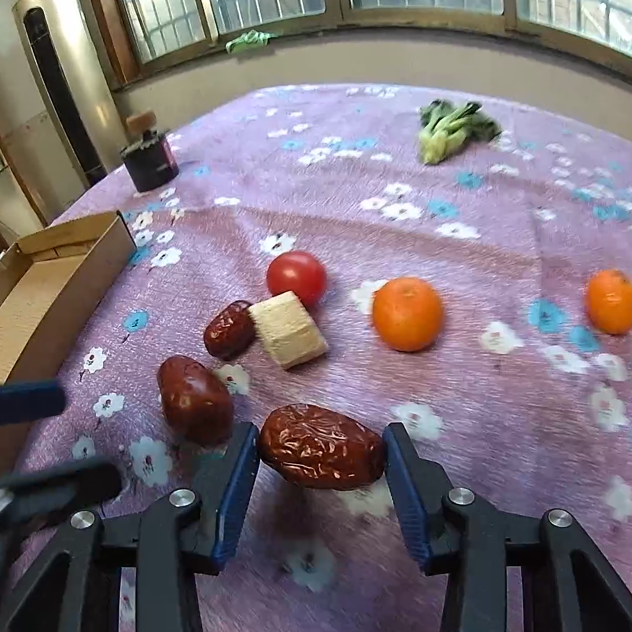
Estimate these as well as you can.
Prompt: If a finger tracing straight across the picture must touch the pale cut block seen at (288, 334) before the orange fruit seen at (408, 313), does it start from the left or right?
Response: Left.

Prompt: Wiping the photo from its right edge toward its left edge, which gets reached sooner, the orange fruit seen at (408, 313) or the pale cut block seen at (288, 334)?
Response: The orange fruit.

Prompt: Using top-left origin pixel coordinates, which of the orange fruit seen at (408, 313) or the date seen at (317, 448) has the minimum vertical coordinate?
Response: The orange fruit.

